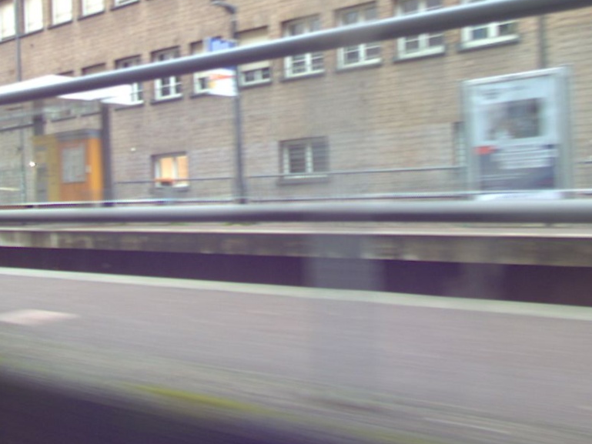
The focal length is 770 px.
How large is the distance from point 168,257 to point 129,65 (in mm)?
11475

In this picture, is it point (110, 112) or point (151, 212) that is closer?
point (151, 212)

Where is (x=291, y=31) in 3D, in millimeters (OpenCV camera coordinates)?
(-15, -453, 1887)

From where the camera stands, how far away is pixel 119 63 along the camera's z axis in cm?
218

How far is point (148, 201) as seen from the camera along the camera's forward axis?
2101 mm

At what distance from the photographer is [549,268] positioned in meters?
10.1

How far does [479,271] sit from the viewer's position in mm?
10605

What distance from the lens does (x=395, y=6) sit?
1807 millimetres

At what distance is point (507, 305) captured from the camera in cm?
352

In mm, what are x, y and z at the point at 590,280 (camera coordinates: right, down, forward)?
(3477, 678, 9886)

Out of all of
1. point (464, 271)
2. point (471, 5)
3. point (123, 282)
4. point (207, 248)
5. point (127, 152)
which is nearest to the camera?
point (471, 5)

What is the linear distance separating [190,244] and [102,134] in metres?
10.1

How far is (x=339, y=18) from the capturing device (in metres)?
1.83

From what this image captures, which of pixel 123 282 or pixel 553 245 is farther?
pixel 553 245

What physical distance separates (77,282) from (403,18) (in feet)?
11.8

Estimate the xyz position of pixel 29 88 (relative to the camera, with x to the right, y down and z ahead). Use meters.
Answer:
(-0.92, -0.45, 2.53)

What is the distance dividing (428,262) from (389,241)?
0.68 m

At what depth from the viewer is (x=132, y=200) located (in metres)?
2.15

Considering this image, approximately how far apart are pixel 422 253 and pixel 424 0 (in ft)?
28.3

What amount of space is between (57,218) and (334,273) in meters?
9.43

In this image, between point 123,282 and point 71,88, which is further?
point 123,282

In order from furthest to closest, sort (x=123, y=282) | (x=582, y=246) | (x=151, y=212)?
1. (x=582, y=246)
2. (x=123, y=282)
3. (x=151, y=212)

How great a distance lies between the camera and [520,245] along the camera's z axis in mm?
9597
